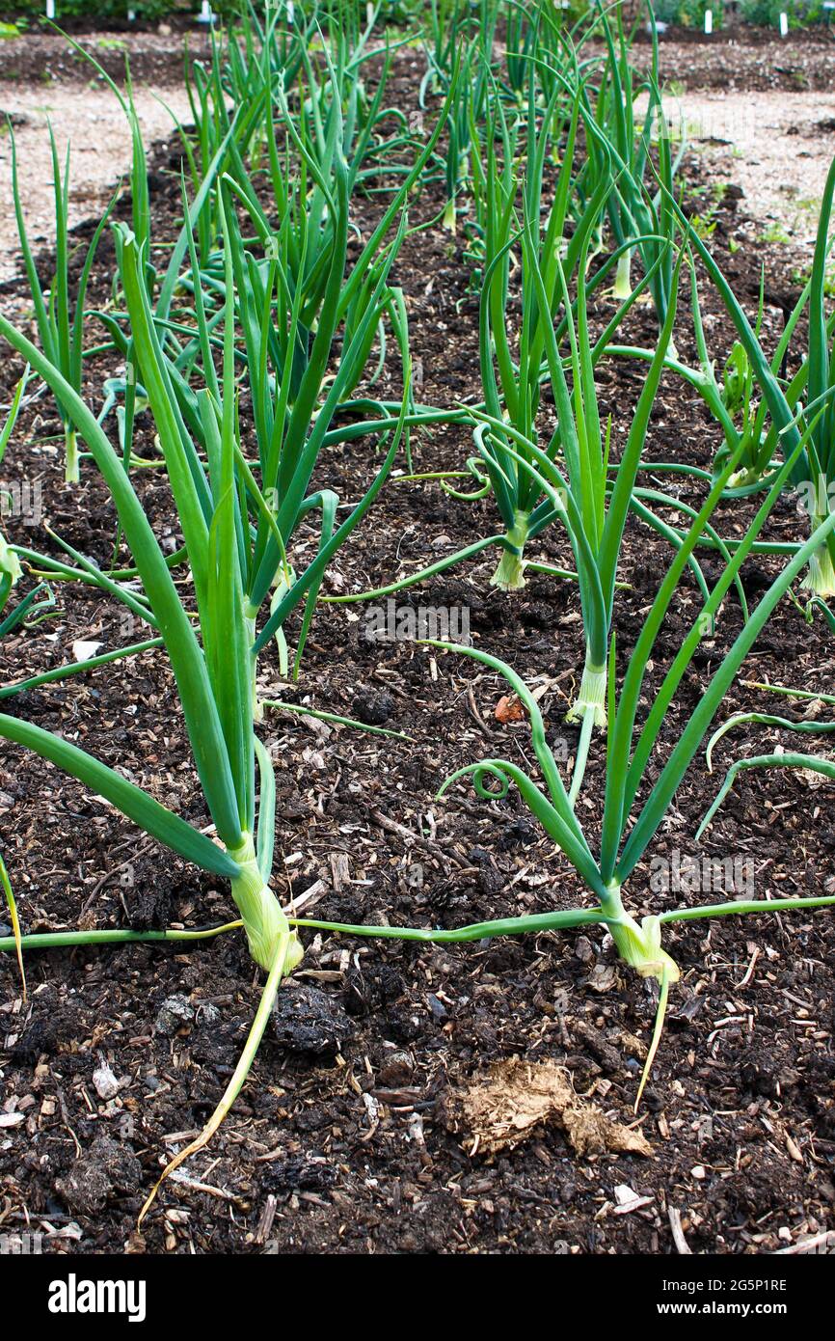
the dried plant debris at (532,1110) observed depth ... 1089 millimetres
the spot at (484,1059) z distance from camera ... 1126 millimetres
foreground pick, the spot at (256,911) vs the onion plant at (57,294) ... the spot at (256,911)
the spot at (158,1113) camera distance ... 1098 millimetres
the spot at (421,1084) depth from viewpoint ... 1116 millimetres
